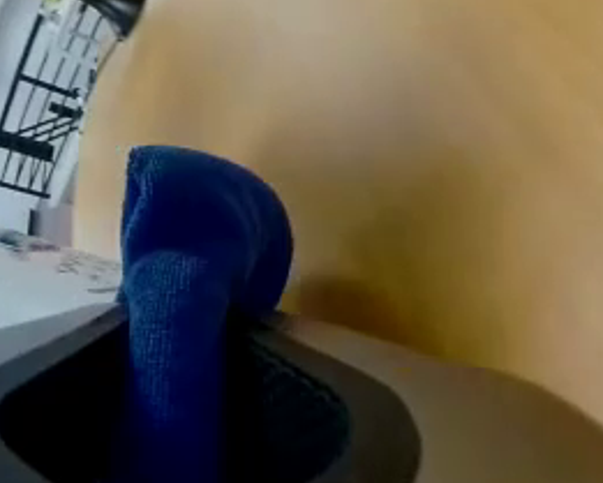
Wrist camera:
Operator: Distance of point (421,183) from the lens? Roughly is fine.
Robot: 12 cm
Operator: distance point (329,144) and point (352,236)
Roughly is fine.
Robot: 4 cm
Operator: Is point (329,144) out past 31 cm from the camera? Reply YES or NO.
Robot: NO
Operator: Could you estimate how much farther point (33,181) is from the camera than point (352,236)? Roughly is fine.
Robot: 310 cm
